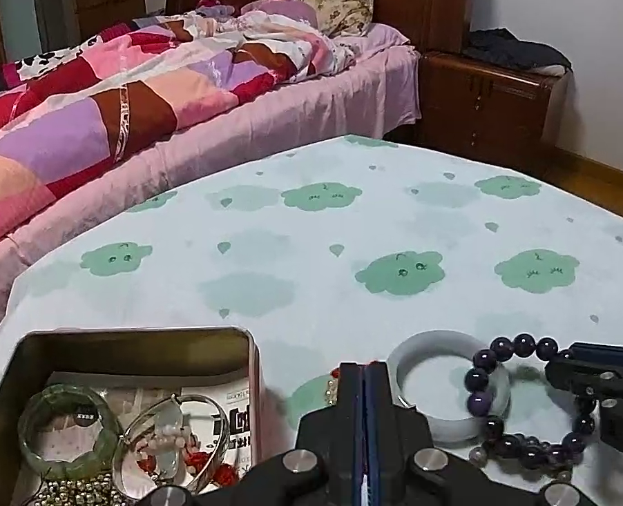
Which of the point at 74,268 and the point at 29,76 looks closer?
the point at 74,268

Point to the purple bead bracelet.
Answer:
(518, 345)

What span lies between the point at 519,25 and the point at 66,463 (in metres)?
1.96

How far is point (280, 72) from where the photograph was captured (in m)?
1.18

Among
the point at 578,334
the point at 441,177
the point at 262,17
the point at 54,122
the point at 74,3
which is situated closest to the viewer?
the point at 578,334

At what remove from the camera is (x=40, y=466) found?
0.554 ft

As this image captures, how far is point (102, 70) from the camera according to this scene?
3.344 ft

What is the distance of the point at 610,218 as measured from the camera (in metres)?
0.33

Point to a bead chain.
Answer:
[75, 504]

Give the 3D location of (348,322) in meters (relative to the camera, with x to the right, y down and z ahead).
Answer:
(0.024, 0.045, 0.272)

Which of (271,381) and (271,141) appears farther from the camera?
(271,141)

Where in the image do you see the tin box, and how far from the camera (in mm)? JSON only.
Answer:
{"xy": [131, 337], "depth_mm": 216}

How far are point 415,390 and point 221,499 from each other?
0.18 meters

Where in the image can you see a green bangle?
[65, 427]

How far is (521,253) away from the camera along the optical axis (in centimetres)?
30.8

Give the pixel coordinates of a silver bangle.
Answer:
(173, 444)

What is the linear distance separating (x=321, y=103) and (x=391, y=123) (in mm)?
429

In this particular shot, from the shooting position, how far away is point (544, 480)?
170mm

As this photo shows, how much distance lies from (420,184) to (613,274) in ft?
0.64

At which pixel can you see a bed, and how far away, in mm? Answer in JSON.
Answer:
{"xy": [110, 121], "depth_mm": 820}

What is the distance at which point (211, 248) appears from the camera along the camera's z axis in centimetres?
33.7

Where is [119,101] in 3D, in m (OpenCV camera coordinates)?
(-0.446, -0.345, 0.859)

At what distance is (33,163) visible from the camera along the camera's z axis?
27.38 inches
